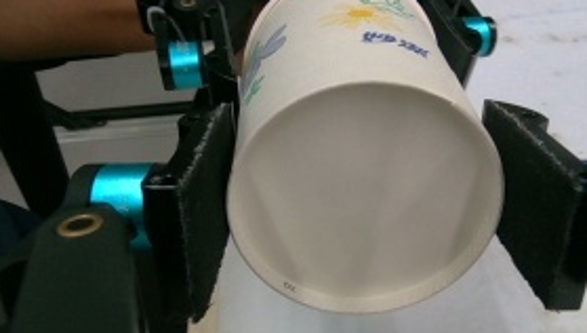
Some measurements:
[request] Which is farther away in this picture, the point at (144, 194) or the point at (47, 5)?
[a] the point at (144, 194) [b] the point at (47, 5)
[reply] [b] the point at (47, 5)
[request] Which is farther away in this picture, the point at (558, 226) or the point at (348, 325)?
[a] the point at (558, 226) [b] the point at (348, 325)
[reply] [b] the point at (348, 325)
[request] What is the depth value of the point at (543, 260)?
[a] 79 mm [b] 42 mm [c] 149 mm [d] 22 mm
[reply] [a] 79 mm
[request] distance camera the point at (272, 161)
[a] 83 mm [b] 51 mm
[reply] [a] 83 mm
